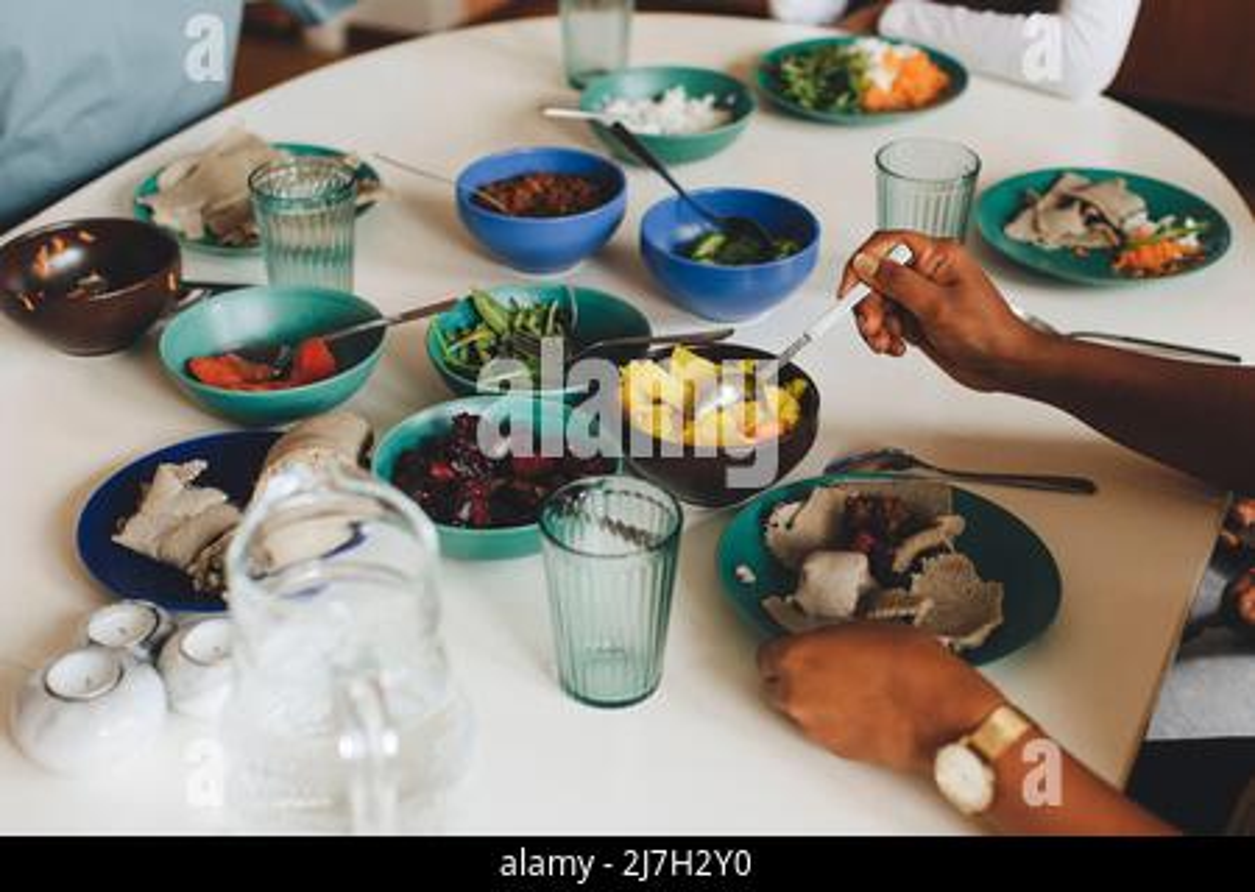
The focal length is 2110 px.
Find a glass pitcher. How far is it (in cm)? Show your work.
Position in the image: (338, 662)
Edge pixels: (327, 469), (347, 832)
Span in pixels = √((347 − 327)² + (832 − 469)²) = 364 px
Physical span ≈ 21.1 cm
Depth = focal length × physical span ÷ span in pixels = 2110 × 21.1 ÷ 364 = 122.3 cm
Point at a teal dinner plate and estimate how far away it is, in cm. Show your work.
Position in the image: (977, 542)
Edge pixels: (718, 550), (1058, 578)
Span in pixels = √((1058 − 718)² + (578 − 550)²) = 341 px
Physical span ≈ 22.5 cm
Depth = focal length × physical span ÷ span in pixels = 2110 × 22.5 ÷ 341 = 139.2 cm
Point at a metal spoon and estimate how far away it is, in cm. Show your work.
Position in the image: (935, 472)
Edge pixels: (832, 461), (1097, 489)
Span in pixels = √((1097 − 832)² + (489 − 461)²) = 266 px
Physical span ≈ 18.9 cm
Depth = focal length × physical span ÷ span in pixels = 2110 × 18.9 ÷ 266 = 149.9 cm
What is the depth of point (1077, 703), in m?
1.301
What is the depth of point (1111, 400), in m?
1.494
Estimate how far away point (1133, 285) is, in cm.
171.5
